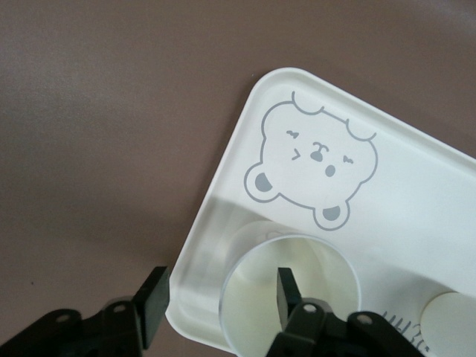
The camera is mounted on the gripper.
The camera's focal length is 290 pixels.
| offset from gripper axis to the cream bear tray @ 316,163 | right 2.8 in and up 2.8 in |
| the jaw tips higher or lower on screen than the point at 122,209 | lower |
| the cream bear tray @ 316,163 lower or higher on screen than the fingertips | higher |
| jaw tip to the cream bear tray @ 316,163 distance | 4.9 in |
